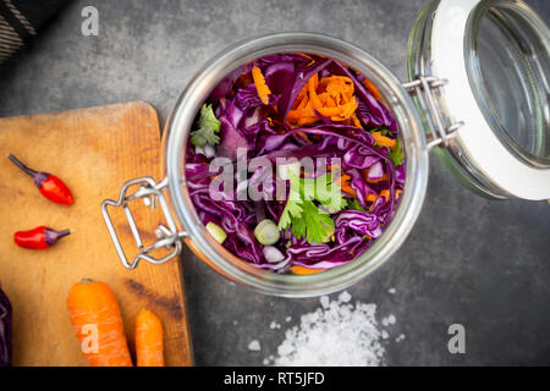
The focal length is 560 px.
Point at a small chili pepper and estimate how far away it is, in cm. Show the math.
Location: (47, 183)
Edges: (7, 155), (72, 202)
Size in the image = √((72 − 7)² + (202 − 155)²) = 80 px
Actual size ≈ 4.2 cm
Distance = focal length × actual size / size in the image = 560 × 4.2 / 80 = 29.4 cm
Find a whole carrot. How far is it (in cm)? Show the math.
Location: (98, 324)
Edges: (82, 280), (114, 365)
Size in the image = √((114 − 82)² + (365 − 280)²) = 91 px
Actual size ≈ 4.7 cm
Distance = focal length × actual size / size in the image = 560 × 4.7 / 91 = 28.9 cm
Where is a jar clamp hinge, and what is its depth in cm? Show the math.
Location: (161, 231)
Edges: (131, 180), (158, 263)
Size in the image = √((158 − 131)² + (263 − 180)²) = 87 px
Actual size ≈ 3.6 cm
Distance = focal length × actual size / size in the image = 560 × 3.6 / 87 = 23.2 cm
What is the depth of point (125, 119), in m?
0.310
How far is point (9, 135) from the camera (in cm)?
30.5
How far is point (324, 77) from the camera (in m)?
0.245
